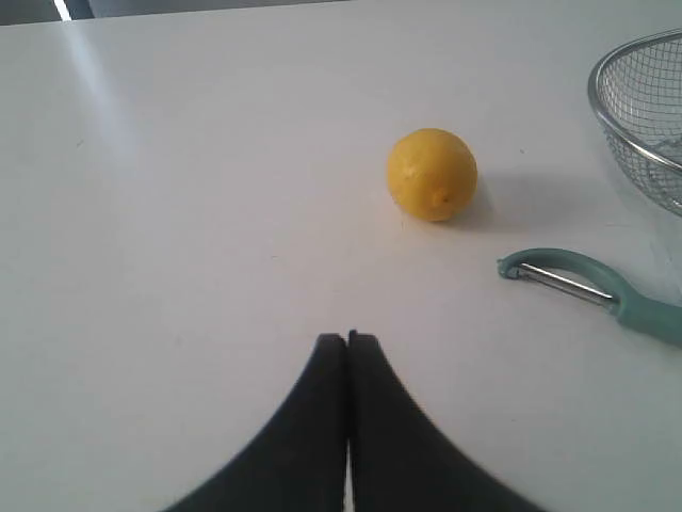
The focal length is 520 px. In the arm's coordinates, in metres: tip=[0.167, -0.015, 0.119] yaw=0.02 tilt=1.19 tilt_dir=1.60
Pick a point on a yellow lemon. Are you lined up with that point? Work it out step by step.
Yellow lemon: at (432, 176)
Where the gripper would land, going straight down: below the picture
Error right in the picture ≈ 0.047 m
Error up in the picture ≈ 0.168 m
Picture right, in the arm's axes = (cos(yaw), sin(yaw)) = (cos(0.02), sin(0.02)) = (1.000, 0.020)
Picture up, in the arm's axes = (-sin(yaw), cos(yaw)) = (-0.020, 1.000)
Move = error right × picture right + error up × picture up = 0.047 × (1.000, 0.020) + 0.168 × (-0.020, 1.000) = (0.044, 0.169) m
New position = tip + move = (0.167, -0.015) + (0.044, 0.169) = (0.211, 0.154) m
Length of the move = √(0.044² + 0.169²) = 0.175 m
Lined up (within 0.02 m)? 0.175 ≥ 0.02, so no
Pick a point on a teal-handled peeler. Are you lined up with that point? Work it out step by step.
Teal-handled peeler: at (597, 291)
Where the gripper would land, going straight down: below the picture
Error right in the picture ≈ 0.127 m
Error up in the picture ≈ 0.112 m
Picture right, in the arm's axes = (cos(yaw), sin(yaw)) = (cos(0.02), sin(0.02)) = (1.000, 0.020)
Picture up, in the arm's axes = (-sin(yaw), cos(yaw)) = (-0.020, 1.000)
Move = error right × picture right + error up × picture up = 0.127 × (1.000, 0.020) + 0.112 × (-0.020, 1.000) = (0.125, 0.115) m
New position = tip + move = (0.167, -0.015) + (0.125, 0.115) = (0.292, 0.100) m
Length of the move = √(0.125² + 0.115²) = 0.170 m
Lined up (within 0.02 m)? 0.170 ≥ 0.02, so no
